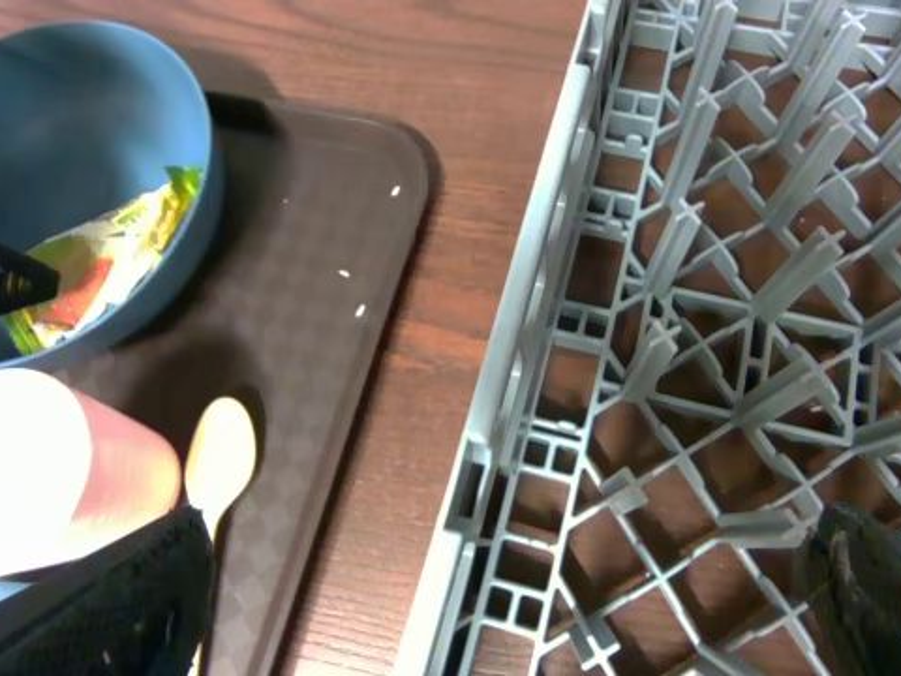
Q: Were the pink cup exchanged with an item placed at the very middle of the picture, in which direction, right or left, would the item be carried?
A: left
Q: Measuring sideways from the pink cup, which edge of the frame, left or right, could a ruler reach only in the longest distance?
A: right
